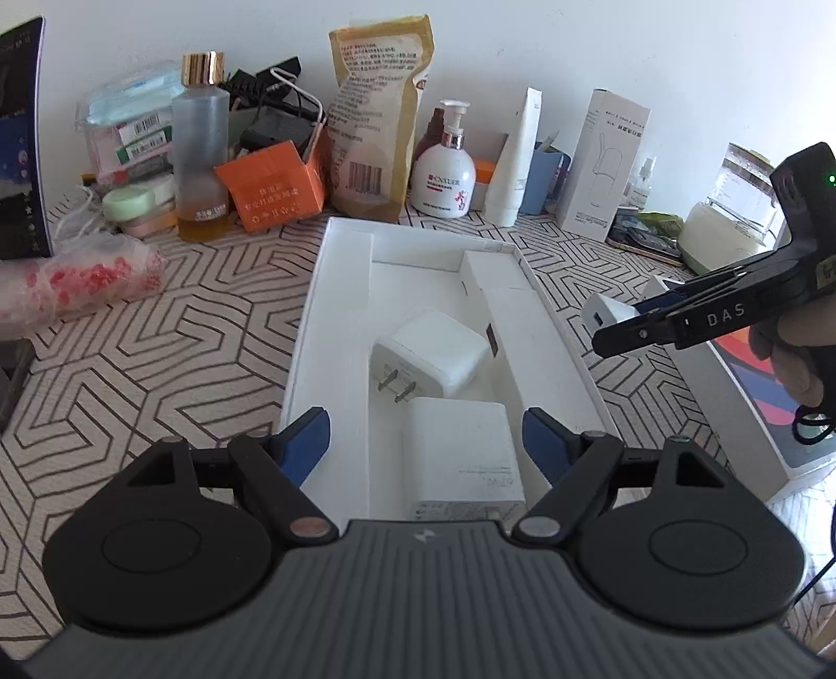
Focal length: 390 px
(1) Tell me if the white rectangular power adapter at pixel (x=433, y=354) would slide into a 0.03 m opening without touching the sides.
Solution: nope
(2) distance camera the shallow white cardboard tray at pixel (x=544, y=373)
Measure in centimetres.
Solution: 22.6 cm
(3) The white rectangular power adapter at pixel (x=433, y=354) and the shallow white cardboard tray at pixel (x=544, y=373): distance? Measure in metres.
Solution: 0.068 m
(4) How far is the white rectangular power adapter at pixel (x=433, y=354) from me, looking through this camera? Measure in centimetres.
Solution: 21.8 cm
